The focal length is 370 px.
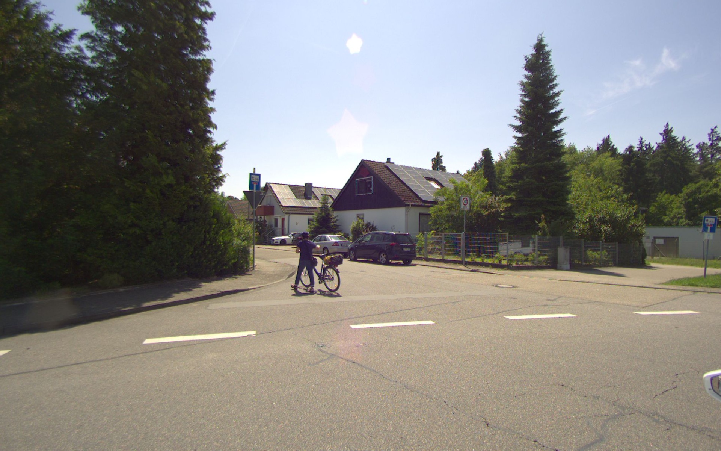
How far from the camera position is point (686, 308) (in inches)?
308

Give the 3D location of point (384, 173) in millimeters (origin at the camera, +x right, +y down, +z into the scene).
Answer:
(1654, -4112, 29187)

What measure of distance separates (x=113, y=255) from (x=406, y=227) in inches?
799

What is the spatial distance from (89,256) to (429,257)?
51.9 ft

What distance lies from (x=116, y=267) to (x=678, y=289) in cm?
1515

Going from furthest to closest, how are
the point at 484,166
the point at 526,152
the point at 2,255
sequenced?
the point at 484,166 → the point at 526,152 → the point at 2,255

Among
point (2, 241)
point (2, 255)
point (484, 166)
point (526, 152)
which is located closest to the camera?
point (2, 241)

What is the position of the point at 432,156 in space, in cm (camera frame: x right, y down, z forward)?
(921, -919, 4915)

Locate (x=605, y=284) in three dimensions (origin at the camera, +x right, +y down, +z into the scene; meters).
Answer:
(7.50, 1.68, 11.47)

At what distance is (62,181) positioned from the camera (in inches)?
363

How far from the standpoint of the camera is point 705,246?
45.9 m

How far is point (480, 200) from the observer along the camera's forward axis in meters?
24.6

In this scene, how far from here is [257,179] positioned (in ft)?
46.3

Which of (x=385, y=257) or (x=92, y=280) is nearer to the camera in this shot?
(x=92, y=280)

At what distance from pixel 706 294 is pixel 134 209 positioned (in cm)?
1482

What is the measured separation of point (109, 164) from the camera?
9815 millimetres

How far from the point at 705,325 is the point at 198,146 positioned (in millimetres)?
12502

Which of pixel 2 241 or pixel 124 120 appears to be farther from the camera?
pixel 124 120

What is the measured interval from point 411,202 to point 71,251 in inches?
834

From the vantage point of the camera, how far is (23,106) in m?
8.02

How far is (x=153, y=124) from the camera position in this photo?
960 centimetres

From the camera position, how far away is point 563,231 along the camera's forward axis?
871 inches

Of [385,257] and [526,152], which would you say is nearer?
[385,257]
